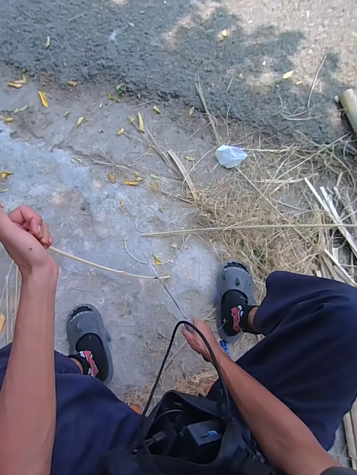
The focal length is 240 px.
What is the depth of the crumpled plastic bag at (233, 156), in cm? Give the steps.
Edges: (215, 156), (247, 156)
Real span ~ 13.9 cm
Apparent span = 247 - 215 = 32 px
Distance from the camera = focal length * real span / apparent span = 240 * 13.9 / 32 = 104.2 cm
